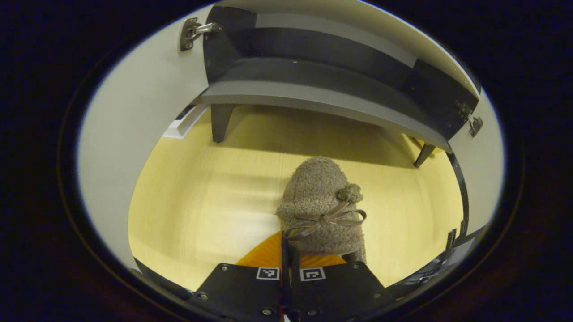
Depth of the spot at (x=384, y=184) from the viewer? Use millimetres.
242

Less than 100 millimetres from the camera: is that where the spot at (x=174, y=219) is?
No

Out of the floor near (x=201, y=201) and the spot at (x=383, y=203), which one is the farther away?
spot at (x=383, y=203)

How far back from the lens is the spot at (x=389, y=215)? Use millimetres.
210

